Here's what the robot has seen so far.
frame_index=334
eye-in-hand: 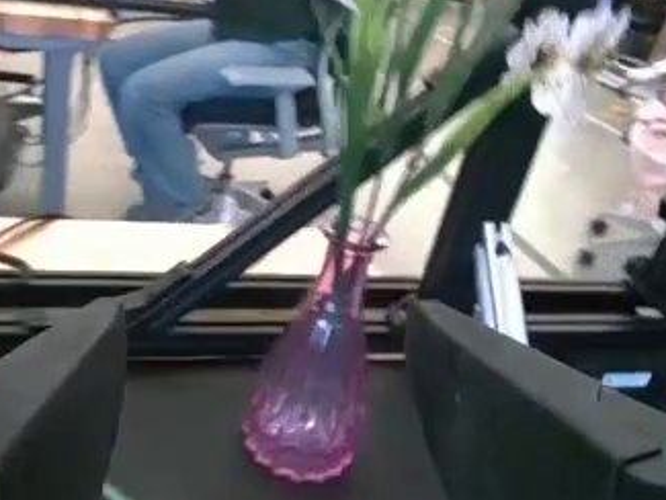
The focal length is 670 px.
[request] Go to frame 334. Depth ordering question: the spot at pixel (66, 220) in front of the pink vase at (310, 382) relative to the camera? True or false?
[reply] False.
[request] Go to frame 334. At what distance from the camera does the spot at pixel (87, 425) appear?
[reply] Around 3.1 in.
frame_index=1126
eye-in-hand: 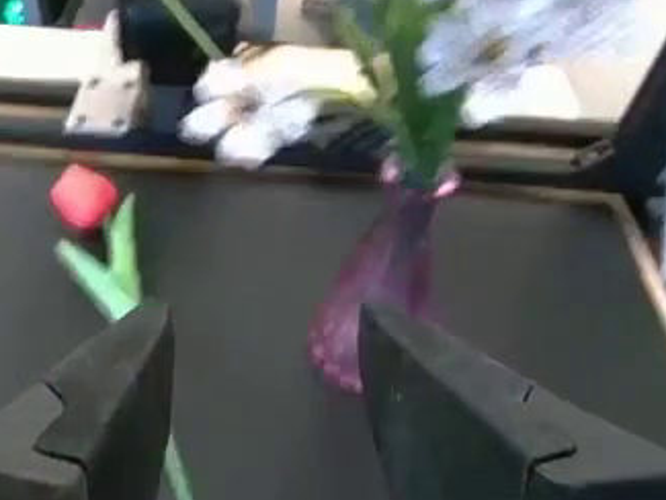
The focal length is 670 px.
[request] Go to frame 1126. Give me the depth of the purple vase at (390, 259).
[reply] Around 13.9 in.
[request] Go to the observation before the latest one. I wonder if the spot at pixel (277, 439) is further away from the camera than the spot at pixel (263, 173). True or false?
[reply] False.
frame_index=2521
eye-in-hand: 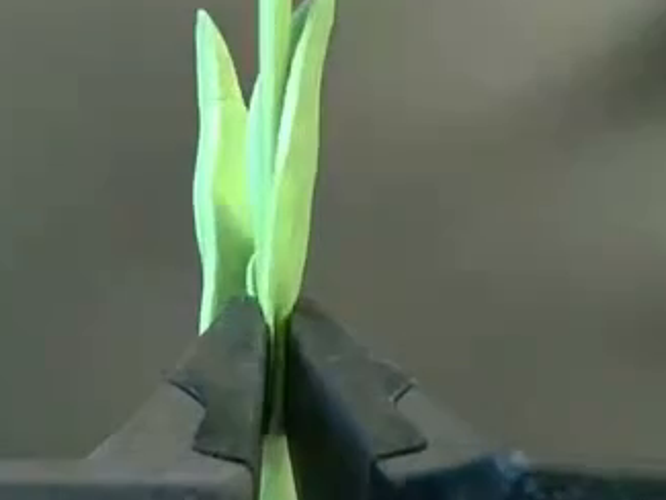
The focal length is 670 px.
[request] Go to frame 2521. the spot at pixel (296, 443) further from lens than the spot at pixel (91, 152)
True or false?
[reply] False.
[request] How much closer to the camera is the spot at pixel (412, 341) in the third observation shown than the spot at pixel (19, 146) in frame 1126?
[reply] 5.3 in.
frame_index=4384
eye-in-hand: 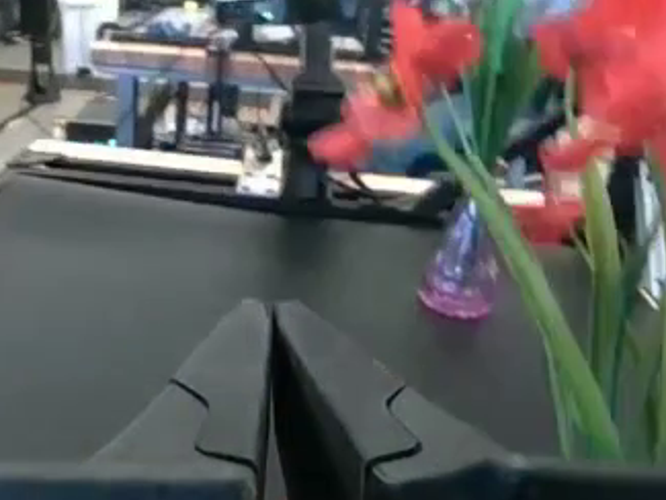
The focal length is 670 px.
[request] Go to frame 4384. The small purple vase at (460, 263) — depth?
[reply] Around 25.1 in.
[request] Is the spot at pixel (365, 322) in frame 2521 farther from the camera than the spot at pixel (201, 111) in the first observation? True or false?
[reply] False.
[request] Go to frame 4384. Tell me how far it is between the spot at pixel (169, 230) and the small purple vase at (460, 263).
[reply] Around 12.2 in.
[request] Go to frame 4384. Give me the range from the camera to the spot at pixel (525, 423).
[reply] Around 20.6 in.
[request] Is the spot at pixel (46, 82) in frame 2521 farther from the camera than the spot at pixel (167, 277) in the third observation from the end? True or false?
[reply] False.
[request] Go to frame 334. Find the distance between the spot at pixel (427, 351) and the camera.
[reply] Around 4.0 in.
